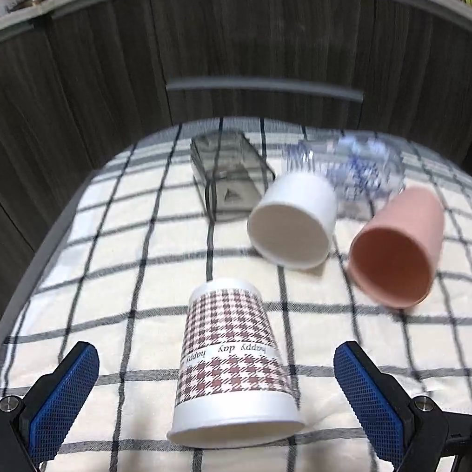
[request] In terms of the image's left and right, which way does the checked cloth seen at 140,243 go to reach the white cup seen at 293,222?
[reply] right
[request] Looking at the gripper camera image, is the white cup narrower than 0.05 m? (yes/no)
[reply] no
